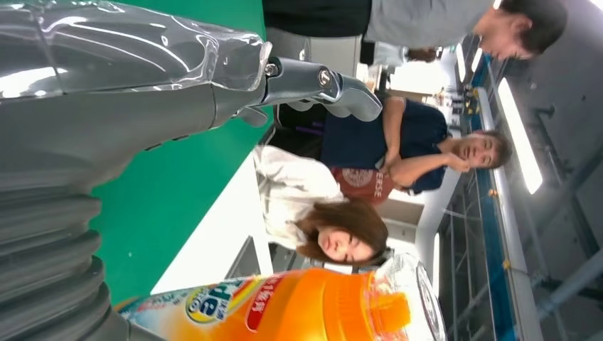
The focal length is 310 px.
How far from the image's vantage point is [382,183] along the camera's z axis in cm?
201.4

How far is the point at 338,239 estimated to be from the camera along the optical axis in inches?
37.64

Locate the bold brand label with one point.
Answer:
[212, 307]

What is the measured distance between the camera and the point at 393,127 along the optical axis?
1.344 meters
